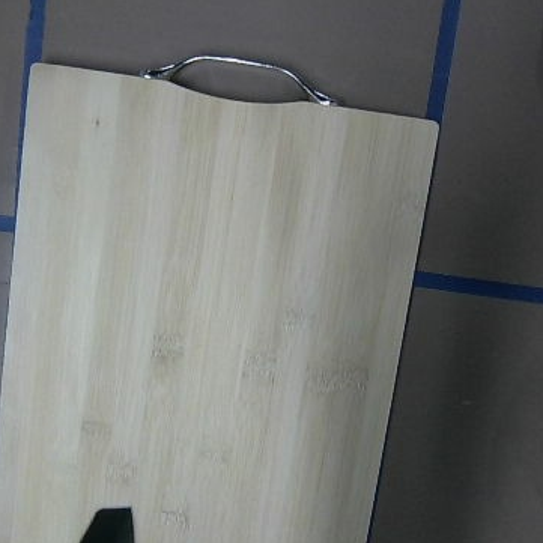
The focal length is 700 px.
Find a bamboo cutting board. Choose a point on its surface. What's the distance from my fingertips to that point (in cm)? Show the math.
Where the fingertips would meet: pixel (340, 524), depth ≈ 16.0 cm
Bamboo cutting board: pixel (214, 260), depth ≈ 41.6 cm
Ahead = object depth − fingertip depth = 41.6 − 16.0 = 25.6 cm
Right of the fingertips ≈ -5.7 cm
Down from the fingertips ≈ -6.4 cm
Distance = √(ahead² + right² + down²) = √(25.6² + (-5.7)² + (-6.4)²) = 27.0 cm
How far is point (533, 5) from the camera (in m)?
0.40
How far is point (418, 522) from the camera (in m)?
0.45
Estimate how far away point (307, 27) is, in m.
0.40
